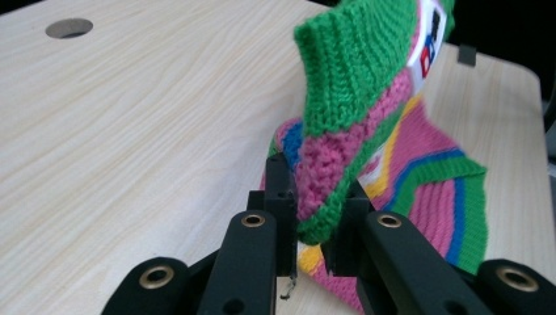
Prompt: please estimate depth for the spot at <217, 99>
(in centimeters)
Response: 27.4 centimeters.

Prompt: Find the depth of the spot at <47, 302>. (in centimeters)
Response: 15.8 centimeters.

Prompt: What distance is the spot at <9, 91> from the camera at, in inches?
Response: 10.3 inches.

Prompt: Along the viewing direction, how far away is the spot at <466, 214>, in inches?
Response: 8.3 inches.

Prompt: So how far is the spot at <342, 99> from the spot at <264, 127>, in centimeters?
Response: 18.7 centimeters.

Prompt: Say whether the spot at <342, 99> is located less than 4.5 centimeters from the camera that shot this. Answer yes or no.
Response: No.

